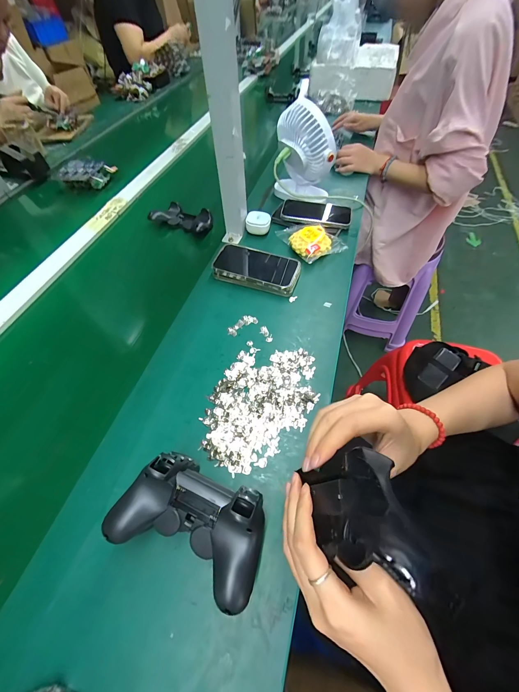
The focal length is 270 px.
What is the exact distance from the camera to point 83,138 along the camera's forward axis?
1075mm

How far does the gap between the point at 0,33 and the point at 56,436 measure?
129.0 cm

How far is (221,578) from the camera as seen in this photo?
245 mm

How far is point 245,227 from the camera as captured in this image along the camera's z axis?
2.036 ft

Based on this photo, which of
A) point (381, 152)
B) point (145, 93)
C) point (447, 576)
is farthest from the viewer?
point (145, 93)

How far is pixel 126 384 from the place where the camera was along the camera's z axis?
0.90 meters

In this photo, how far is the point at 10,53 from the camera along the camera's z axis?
98.6 cm

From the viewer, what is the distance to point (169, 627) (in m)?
0.27

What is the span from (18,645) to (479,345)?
181.2 centimetres

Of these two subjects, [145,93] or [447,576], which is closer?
[447,576]

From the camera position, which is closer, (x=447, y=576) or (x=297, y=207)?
(x=447, y=576)

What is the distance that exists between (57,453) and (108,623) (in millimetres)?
631

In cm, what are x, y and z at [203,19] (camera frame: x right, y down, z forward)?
(-7.3, -42.7, 35.9)

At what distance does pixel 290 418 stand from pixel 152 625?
259 mm

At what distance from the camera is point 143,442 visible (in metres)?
0.38

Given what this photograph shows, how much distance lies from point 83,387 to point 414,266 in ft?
3.72

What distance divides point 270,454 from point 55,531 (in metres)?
0.26

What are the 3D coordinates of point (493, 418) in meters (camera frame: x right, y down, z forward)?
(0.313, 0.097, 0.367)

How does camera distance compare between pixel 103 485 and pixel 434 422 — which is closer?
pixel 434 422

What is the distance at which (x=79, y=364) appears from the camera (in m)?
0.84

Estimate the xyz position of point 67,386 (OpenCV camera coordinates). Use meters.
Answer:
(-0.576, 0.121, 0.822)

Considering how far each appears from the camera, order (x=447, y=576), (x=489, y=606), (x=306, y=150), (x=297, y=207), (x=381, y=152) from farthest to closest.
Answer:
(x=381, y=152)
(x=297, y=207)
(x=306, y=150)
(x=447, y=576)
(x=489, y=606)

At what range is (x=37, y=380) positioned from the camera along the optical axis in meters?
0.78
